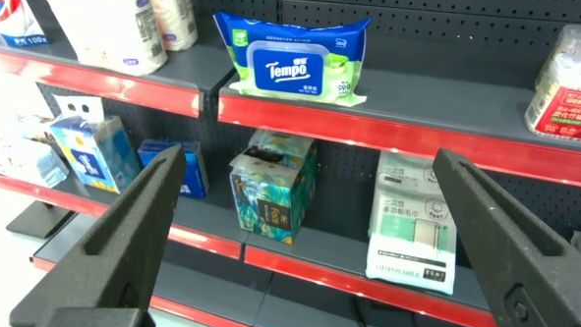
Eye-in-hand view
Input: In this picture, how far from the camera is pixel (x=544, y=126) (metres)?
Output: 0.395 m.
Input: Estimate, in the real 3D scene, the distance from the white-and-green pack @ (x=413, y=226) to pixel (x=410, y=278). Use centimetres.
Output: 10.6 cm.
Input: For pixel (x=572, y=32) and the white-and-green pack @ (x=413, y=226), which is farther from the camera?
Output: The white-and-green pack @ (x=413, y=226).
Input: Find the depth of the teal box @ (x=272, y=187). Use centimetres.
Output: 62.2 cm.
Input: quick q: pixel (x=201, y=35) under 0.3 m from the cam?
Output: No.
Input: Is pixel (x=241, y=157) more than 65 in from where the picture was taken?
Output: No.
